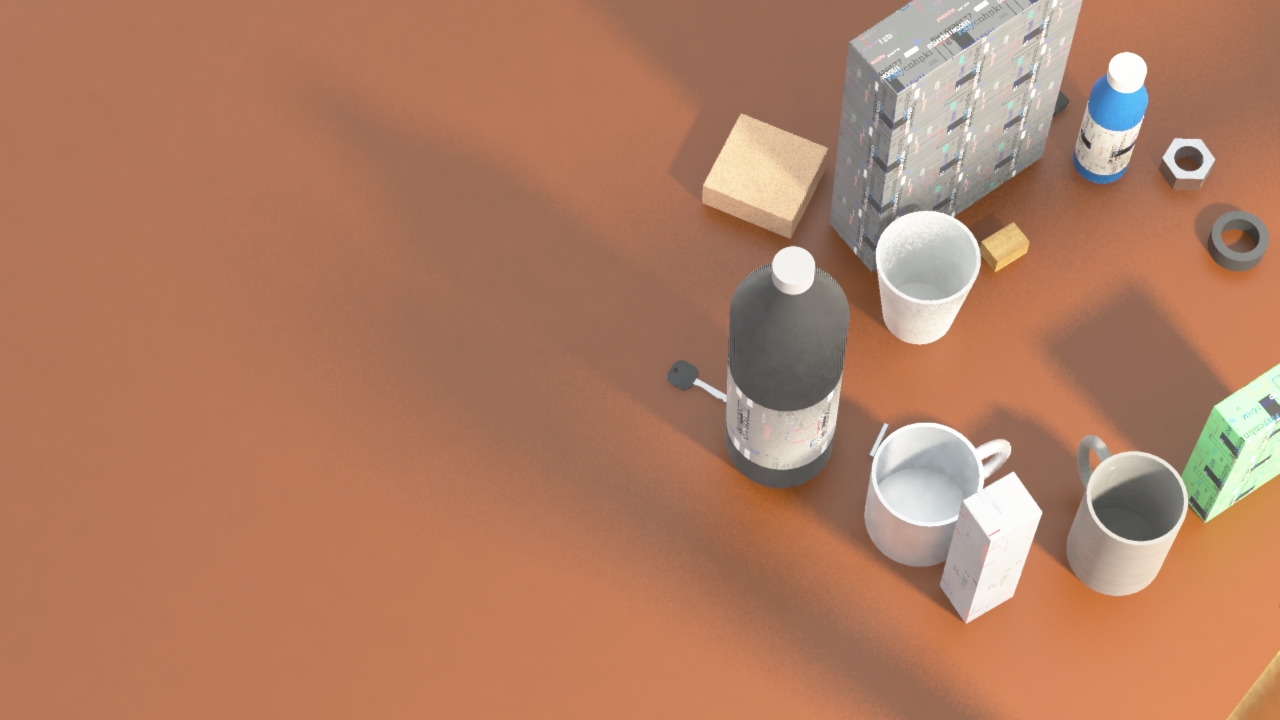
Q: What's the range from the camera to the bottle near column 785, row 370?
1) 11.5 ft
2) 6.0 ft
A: 2
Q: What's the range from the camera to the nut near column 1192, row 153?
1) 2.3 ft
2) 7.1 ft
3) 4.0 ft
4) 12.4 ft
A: 2
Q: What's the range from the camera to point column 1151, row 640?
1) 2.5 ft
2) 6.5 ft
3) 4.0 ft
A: 2
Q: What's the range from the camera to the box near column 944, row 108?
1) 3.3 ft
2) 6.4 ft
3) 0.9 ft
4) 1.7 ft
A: 2
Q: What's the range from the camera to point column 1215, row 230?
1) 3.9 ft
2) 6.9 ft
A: 2
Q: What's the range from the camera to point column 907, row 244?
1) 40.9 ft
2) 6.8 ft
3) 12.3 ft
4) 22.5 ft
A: 2
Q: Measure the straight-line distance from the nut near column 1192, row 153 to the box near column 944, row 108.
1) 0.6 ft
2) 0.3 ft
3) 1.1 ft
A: 3
